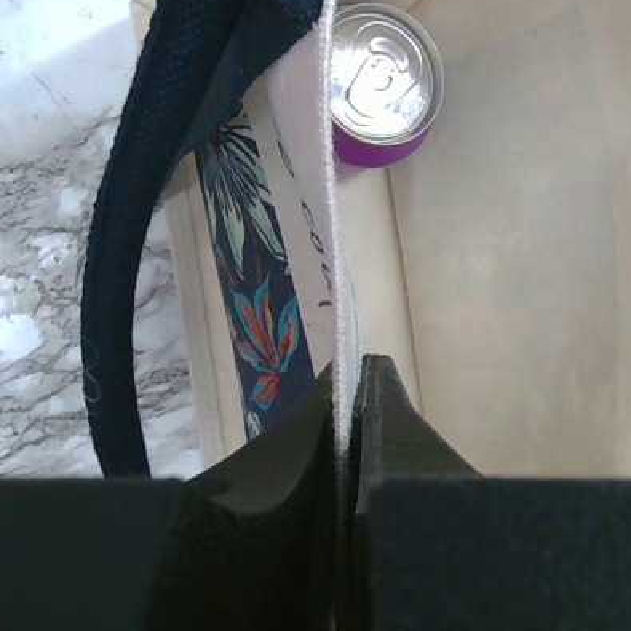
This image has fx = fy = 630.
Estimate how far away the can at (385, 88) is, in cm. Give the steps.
Physical size ≈ 6.0 cm
Edge pixels: (383, 165), (389, 7)
Size in pixels = √((389 - 383)² + (165 - 7)²) = 158 px
Depth = focal length × physical size / size in pixels = 630 × 6.0 / 158 = 23.9 cm
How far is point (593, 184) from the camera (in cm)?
26.4
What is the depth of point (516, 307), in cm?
31.2
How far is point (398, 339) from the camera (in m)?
0.368
